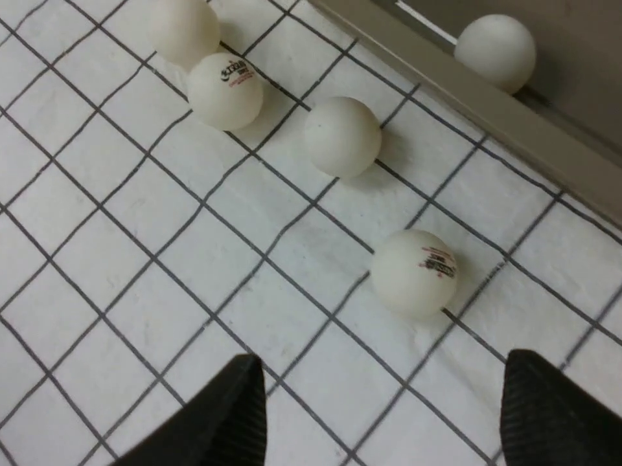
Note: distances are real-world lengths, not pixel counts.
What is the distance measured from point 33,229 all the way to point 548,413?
345 millimetres

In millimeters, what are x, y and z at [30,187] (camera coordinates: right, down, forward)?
(-171, -28, 379)

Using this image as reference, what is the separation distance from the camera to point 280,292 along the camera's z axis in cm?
31.2

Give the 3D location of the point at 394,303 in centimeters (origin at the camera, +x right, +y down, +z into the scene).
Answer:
(3.9, 3.3, 27.0)

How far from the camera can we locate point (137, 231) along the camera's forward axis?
349 mm

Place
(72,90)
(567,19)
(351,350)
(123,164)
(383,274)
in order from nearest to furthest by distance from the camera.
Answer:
1. (383,274)
2. (351,350)
3. (567,19)
4. (123,164)
5. (72,90)

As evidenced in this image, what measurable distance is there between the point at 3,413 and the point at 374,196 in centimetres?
22.9

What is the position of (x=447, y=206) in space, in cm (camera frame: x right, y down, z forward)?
(7.1, -1.4, 30.4)

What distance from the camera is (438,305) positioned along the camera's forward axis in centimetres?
26.7

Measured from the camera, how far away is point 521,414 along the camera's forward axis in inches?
3.89

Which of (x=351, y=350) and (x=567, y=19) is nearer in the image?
(x=351, y=350)

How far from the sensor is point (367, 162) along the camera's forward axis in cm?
30.4

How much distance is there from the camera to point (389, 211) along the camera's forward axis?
1.023 feet

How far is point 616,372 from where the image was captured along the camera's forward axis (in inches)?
10.01

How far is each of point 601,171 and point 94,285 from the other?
0.27m

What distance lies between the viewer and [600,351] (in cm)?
25.9

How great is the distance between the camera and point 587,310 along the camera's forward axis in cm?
26.7

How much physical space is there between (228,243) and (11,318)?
131 millimetres

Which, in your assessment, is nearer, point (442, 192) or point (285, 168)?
point (442, 192)

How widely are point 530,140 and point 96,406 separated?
0.25m

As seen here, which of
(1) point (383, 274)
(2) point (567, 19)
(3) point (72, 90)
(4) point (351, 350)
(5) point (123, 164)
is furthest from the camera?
(3) point (72, 90)

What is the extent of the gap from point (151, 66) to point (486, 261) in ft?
0.81

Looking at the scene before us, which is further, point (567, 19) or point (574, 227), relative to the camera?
point (567, 19)
